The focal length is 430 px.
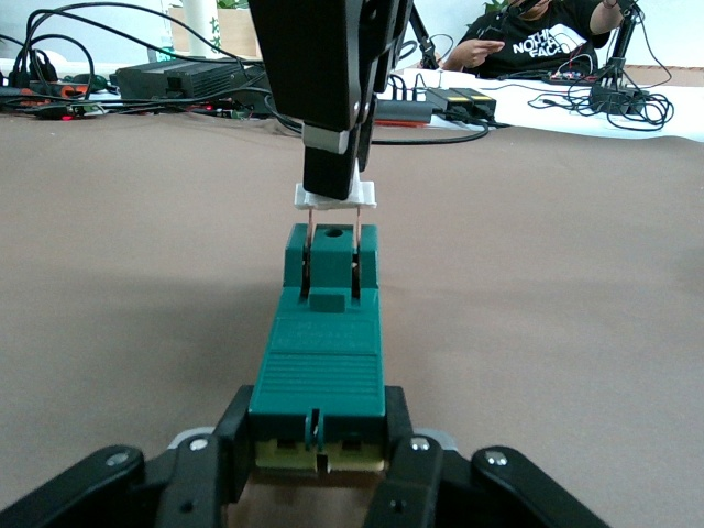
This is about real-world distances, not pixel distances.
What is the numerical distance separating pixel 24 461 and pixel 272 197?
251 millimetres

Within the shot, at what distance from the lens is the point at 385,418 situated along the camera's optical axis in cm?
13.3

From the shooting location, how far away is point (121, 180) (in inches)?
15.22

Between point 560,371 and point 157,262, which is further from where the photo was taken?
point 157,262

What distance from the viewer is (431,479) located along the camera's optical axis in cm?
9.8

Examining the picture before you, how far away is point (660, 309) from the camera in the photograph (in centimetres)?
23.1

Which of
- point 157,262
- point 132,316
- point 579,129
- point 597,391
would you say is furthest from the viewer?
point 579,129

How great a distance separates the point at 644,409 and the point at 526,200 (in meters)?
0.230

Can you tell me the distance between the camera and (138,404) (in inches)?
6.62

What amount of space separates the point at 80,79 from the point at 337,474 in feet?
2.970

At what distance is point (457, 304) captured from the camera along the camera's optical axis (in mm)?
232

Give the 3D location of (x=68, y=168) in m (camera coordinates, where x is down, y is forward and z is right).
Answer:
(-0.097, 0.410, -0.278)

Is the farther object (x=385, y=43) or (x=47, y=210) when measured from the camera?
(x=47, y=210)

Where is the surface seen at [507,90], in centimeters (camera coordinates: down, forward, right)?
(-39.5, 94.1, 33.8)

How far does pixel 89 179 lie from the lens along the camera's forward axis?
387 millimetres

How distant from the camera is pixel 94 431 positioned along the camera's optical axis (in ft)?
0.514

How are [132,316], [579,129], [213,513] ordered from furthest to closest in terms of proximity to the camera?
1. [579,129]
2. [132,316]
3. [213,513]

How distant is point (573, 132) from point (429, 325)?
526 mm

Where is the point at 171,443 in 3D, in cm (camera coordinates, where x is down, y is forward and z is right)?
(6.3, 15.3, -6.7)

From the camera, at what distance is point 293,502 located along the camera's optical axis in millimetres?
135

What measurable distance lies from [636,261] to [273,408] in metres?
0.260

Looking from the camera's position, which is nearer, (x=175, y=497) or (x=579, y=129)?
(x=175, y=497)

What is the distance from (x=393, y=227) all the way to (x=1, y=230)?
27.6 cm
